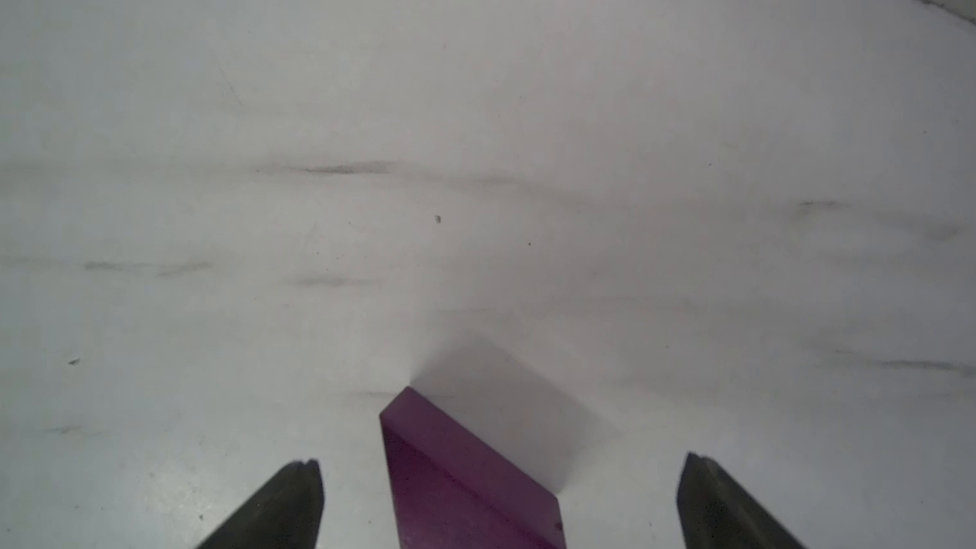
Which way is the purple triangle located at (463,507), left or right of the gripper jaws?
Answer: left
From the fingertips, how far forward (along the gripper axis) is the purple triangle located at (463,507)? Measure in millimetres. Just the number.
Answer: 7
